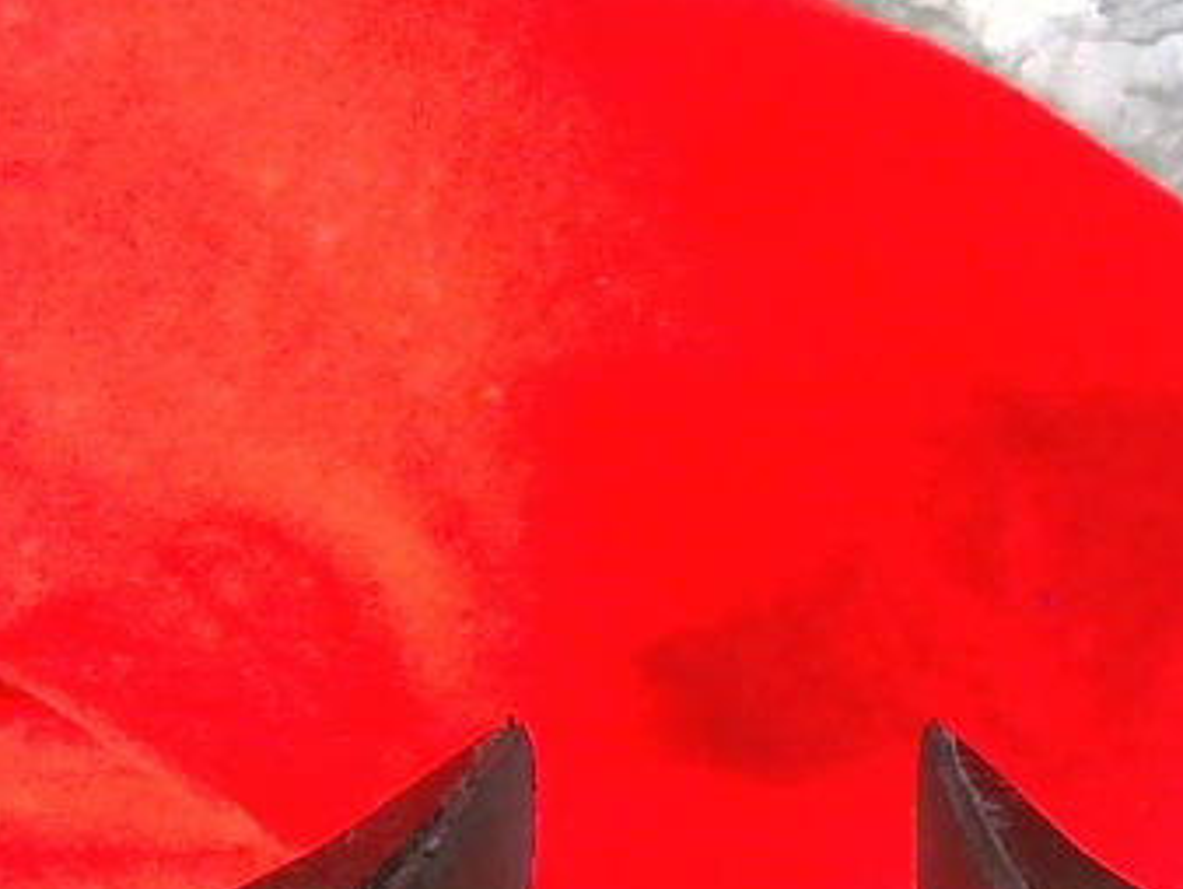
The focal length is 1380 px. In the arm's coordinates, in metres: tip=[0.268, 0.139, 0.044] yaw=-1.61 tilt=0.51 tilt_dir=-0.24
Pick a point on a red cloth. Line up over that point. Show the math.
Red cloth: at (278, 292)
Going straight down, the gripper lands at: (706, 658)
Gap right in the image ≈ -0.047 m
Gap up in the image ≈ 0.047 m
Image right, in the arm's axes = (cos(yaw), sin(yaw)) = (cos(-1.61), sin(-1.61)) = (-0.039, -0.999)
Image up, in the arm's axes = (-sin(yaw), cos(yaw)) = (0.999, -0.039)
Move = gap right · image right + gap up · image up = -0.047 · (-0.039, -0.999) + 0.047 · (0.999, -0.039) = (0.049, 0.045) m
Goal = tip + move = (0.268, 0.139) + (0.049, 0.045) = (0.317, 0.184) m
Length of the move = √(0.049² + 0.045²) = 0.067 m
Lined up already (within 0.02 m)? 0.067 ≥ 0.02, so no
